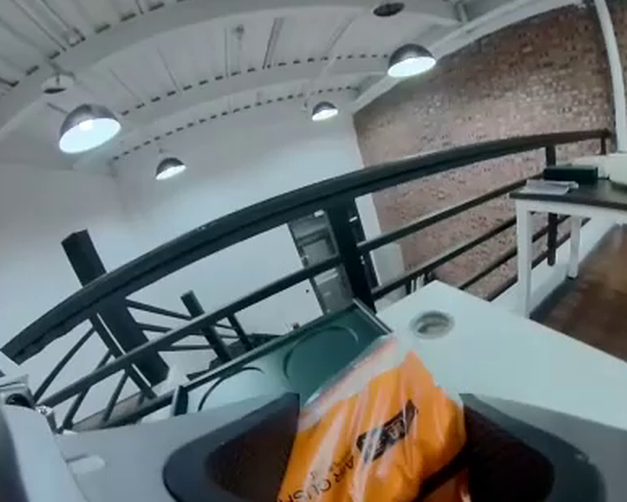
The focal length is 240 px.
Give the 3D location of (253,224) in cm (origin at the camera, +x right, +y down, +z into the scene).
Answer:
(-16.4, -7.4, 68.7)

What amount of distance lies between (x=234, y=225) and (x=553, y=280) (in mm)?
1794

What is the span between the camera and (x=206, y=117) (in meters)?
4.904

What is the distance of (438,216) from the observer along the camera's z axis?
84.0cm

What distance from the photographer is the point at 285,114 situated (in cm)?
551.2

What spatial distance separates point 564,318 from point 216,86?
16.587ft

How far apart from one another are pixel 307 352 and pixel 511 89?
12.491 ft

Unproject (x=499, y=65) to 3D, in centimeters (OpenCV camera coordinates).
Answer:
(220.6, -252.8, 221.1)

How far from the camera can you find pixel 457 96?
3.047 metres

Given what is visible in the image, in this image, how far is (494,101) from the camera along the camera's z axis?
8.159 ft

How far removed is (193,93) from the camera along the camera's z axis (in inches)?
140.76

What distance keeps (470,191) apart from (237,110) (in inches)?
197.08

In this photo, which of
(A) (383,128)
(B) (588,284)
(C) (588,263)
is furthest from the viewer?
(A) (383,128)

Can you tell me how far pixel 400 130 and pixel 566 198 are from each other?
4698 mm

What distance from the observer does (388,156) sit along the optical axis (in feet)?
17.611

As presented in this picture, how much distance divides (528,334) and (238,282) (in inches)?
230.56

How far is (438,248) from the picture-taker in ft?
14.592

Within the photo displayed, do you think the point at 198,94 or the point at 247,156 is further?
the point at 247,156

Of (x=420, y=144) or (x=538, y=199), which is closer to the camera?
(x=538, y=199)

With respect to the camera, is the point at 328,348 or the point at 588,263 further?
the point at 588,263

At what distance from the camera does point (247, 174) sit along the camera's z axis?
5.626 m

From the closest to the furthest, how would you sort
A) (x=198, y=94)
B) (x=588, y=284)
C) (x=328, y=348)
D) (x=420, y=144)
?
(x=328, y=348) → (x=588, y=284) → (x=198, y=94) → (x=420, y=144)

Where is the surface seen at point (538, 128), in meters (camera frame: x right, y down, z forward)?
(2.577, -1.604, 2.037)
